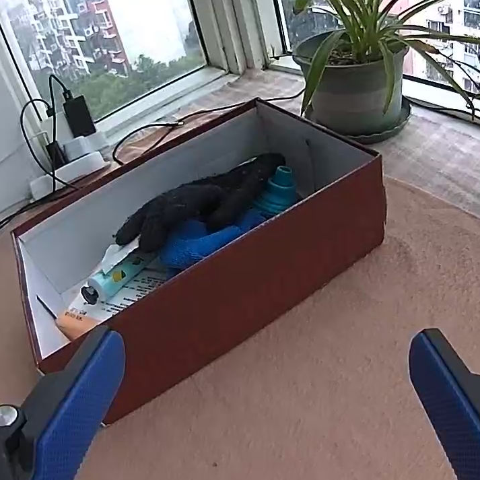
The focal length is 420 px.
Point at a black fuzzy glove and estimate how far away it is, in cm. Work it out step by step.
Pixel: (216, 199)
Edge pixels: (114, 239), (267, 182)
Size in the image = √((267 - 114)² + (239 - 182)²) = 163 px
True size ≈ 15.0 cm
Distance from the camera = focal length · true size / size in the image = 420 · 15.0 / 163 = 38.7 cm
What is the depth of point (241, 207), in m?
0.363
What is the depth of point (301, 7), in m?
0.340
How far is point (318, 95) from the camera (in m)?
0.518
